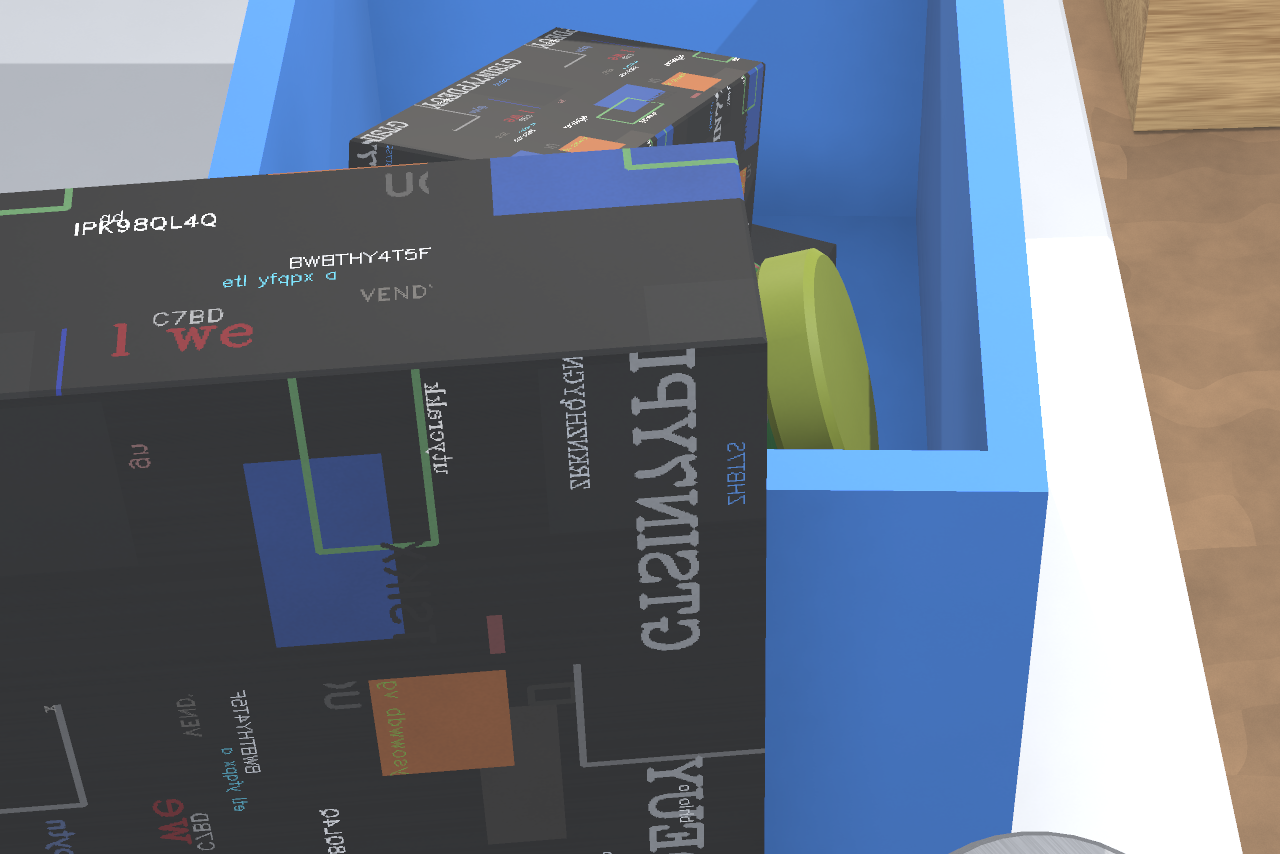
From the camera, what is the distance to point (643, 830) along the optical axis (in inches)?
22.79

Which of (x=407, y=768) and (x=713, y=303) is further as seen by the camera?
(x=407, y=768)

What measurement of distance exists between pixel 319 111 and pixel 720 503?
30.8 cm

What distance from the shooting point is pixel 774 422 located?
2.081ft

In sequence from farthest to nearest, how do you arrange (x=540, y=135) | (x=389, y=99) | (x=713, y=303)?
(x=389, y=99) → (x=540, y=135) → (x=713, y=303)

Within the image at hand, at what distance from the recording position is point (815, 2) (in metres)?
0.867

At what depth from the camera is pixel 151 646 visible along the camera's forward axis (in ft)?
1.728

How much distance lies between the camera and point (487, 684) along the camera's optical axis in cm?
54.2

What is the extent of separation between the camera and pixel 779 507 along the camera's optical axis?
0.612 metres

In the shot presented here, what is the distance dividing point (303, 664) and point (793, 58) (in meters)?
0.401

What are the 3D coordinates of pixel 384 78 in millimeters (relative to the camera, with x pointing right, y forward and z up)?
(-82, 895, 112)

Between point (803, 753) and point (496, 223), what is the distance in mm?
212

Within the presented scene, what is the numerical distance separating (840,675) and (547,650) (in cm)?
13.2

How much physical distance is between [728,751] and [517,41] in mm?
375

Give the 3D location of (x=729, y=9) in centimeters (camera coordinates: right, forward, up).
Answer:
(2.8, 87.0, 13.1)

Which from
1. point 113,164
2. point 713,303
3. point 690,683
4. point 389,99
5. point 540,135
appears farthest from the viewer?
point 113,164

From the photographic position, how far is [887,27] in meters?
0.873

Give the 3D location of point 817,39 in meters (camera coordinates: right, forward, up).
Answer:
(0.056, 0.877, 0.122)

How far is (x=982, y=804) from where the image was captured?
68.3cm

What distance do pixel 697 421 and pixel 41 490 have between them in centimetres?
11.7

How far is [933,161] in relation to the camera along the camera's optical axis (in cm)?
82.8

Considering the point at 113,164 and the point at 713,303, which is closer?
the point at 713,303
